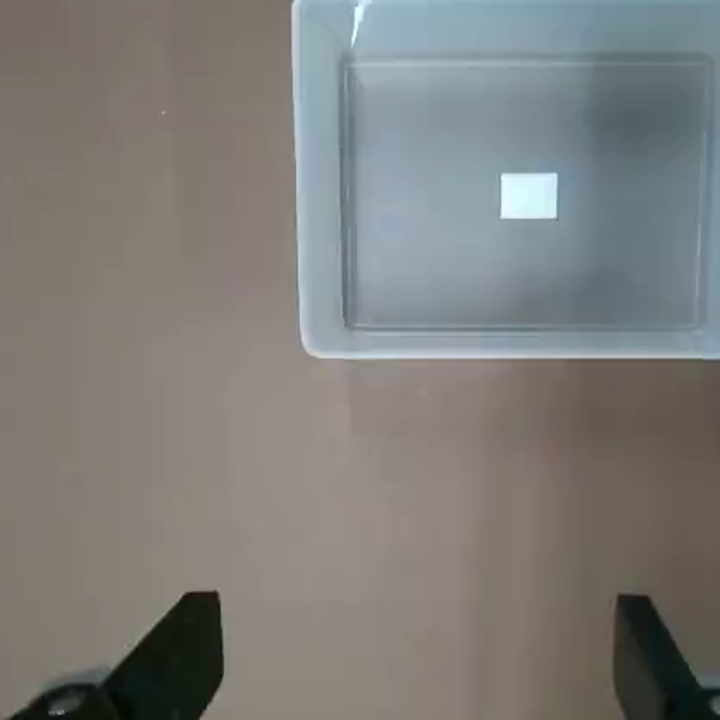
The fingertips would come level with the box located at (531, 340) after a forward move of 37 centimeters.
The up/down offset of the box located at (531, 340) from the tool axis, in the tool frame, is 4 centimeters up.
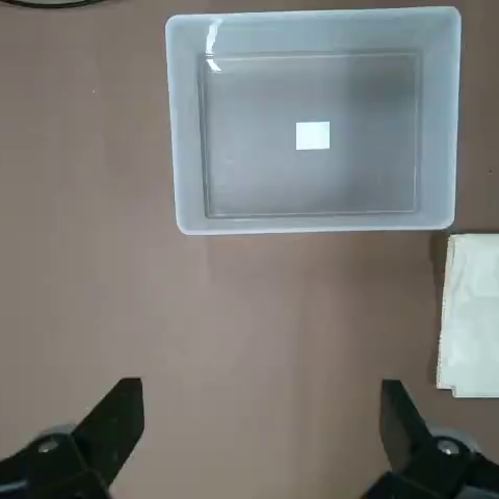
The fingertips would come level with the box located at (187, 136) after a forward move of 36 centimeters.
The up/down offset of the box located at (187, 136) from the tool axis, in the tool frame, is 15 centimeters up.
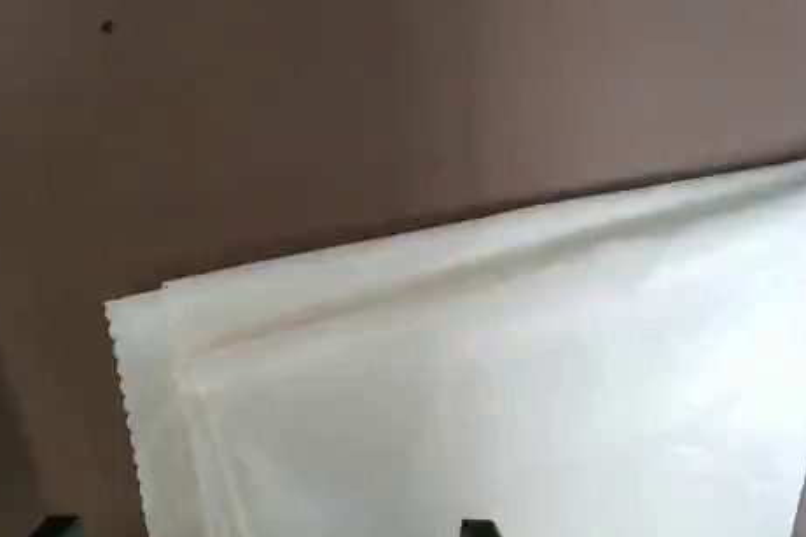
The fingertips would come level with the cloth located at (502, 406) after a forward move of 13 centimeters.
